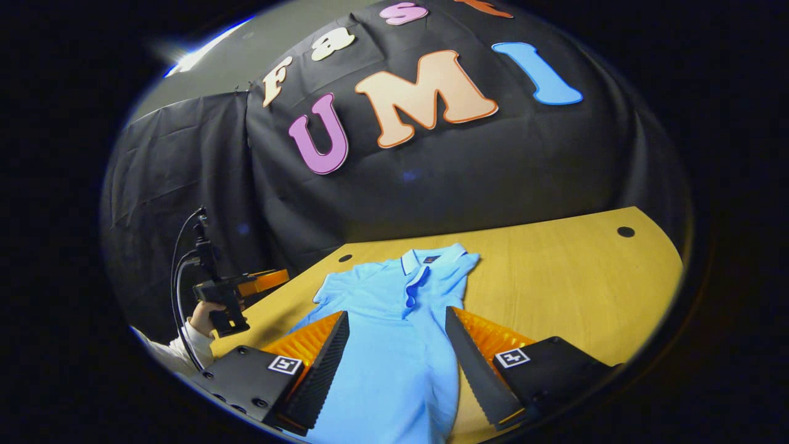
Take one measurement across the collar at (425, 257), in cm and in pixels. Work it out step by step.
Physical size: about 16.9 cm
Edges: (401, 264), (463, 247)
Apparent size = sqrt((463 - 401)^2 + (264 - 247)^2) = 64 px
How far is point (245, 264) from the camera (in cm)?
78.7
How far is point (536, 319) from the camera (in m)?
0.19
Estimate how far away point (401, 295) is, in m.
0.39
